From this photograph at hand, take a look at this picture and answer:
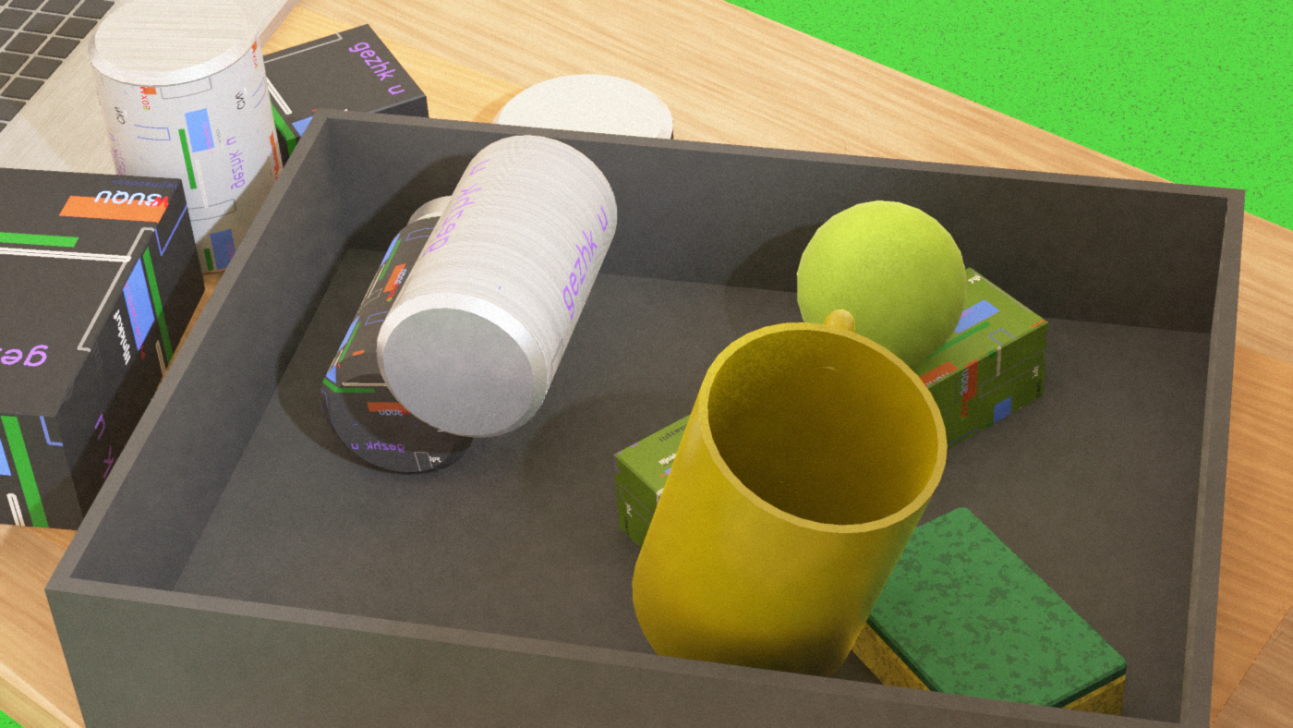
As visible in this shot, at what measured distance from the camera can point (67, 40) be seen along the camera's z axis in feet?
4.092

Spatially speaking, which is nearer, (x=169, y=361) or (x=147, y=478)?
(x=147, y=478)

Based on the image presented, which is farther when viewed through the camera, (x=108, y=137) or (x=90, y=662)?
(x=108, y=137)

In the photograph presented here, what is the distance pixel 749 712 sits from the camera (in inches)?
32.10

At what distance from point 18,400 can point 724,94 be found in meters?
0.405

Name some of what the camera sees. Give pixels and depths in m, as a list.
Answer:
- mug [808,459]: 0.873 m
- can [499,287]: 0.896 m

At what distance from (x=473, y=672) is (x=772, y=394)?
14.0 centimetres

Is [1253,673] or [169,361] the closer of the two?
[1253,673]

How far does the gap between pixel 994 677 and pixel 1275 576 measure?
0.469 feet

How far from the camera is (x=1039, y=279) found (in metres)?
1.041

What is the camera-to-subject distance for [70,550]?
871 millimetres

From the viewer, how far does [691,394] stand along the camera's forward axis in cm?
102.7

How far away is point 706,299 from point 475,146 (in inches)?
4.79

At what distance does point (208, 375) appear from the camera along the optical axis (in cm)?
96.7

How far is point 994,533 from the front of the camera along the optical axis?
955 millimetres

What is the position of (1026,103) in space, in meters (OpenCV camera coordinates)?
(0.396, -0.271, 2.543)

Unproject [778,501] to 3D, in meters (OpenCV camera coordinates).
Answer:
(0.048, 0.050, 0.897)

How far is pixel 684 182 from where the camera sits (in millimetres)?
1050
